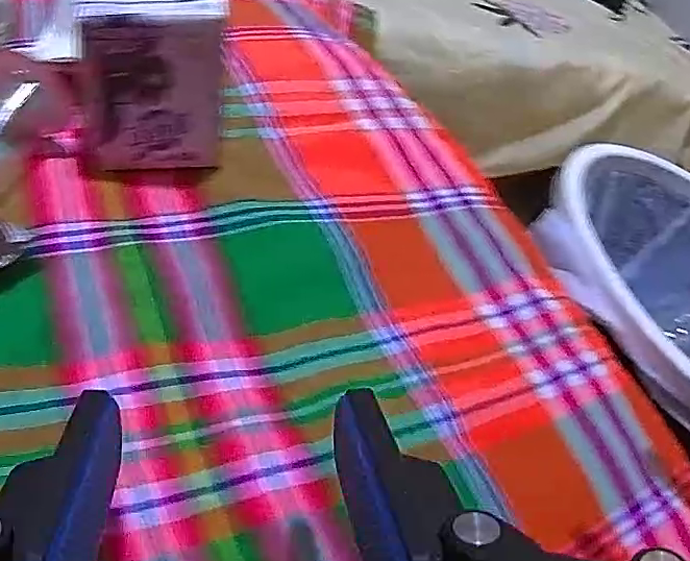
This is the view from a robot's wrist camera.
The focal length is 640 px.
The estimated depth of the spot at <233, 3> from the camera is 0.360 meters.
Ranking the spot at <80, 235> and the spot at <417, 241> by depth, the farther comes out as the spot at <417, 241>.
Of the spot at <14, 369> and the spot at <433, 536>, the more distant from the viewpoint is the spot at <14, 369>.
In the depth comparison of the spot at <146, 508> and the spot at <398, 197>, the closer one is the spot at <146, 508>.
